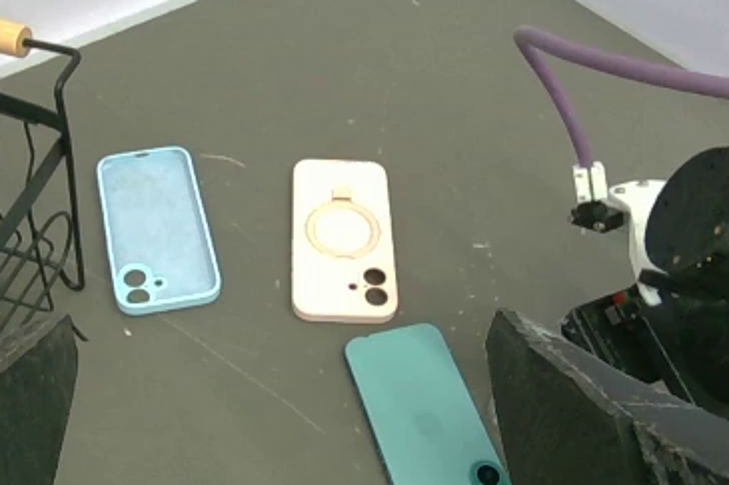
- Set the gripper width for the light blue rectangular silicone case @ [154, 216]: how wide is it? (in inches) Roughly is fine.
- ~3in.
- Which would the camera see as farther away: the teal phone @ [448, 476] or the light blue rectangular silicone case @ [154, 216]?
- The light blue rectangular silicone case.
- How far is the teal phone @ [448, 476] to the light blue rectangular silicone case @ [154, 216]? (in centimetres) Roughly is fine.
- ~29cm.
